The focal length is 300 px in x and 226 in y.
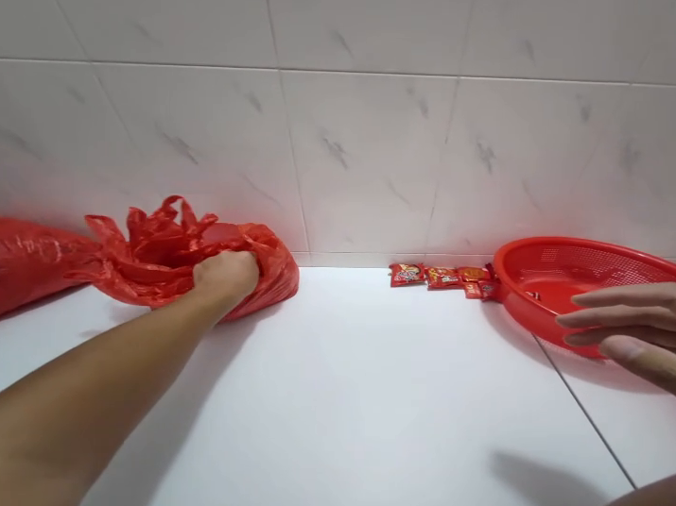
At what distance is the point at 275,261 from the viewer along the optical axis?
0.474 m

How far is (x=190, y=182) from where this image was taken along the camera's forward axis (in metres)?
0.577

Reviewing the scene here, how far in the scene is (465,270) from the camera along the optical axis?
618mm

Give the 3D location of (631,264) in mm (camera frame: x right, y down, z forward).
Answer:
(617, 31, 538)

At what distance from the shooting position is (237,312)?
490 millimetres

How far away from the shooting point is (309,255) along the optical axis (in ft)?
2.181

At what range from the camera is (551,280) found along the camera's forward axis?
0.590 meters

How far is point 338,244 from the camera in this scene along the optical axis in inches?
24.96

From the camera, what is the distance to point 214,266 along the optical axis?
0.440 metres

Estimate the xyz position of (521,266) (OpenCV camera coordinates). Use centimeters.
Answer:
(39.4, 3.7, 58.4)

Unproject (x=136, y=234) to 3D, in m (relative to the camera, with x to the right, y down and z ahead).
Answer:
(-0.275, -0.033, 0.468)

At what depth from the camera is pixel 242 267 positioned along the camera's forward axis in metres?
0.447

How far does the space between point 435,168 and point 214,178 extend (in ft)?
1.256

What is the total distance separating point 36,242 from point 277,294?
435 mm

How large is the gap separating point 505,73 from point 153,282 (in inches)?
24.39
